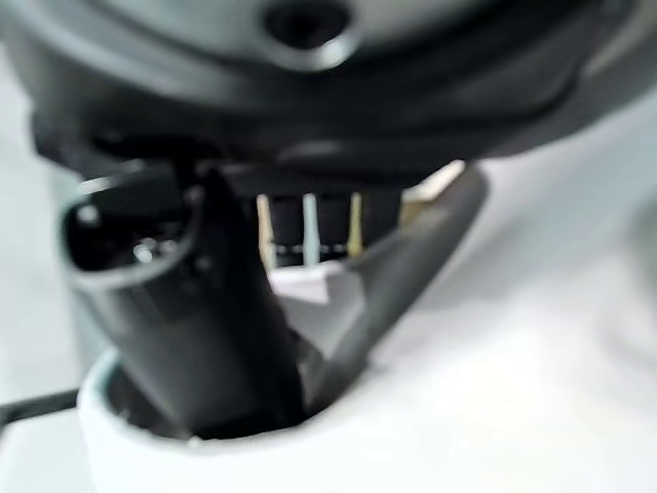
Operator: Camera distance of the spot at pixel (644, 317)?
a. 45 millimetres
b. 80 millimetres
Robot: b.
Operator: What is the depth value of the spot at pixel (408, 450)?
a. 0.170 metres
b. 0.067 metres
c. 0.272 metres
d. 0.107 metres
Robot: b.
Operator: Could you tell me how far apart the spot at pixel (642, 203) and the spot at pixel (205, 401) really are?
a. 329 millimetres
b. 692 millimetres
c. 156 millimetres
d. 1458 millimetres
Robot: c.
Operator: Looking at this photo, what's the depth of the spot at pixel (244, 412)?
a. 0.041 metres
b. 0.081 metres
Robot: b.
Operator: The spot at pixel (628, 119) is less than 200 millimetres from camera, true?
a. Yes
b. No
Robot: a.
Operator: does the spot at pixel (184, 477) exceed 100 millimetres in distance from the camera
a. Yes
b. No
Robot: b.
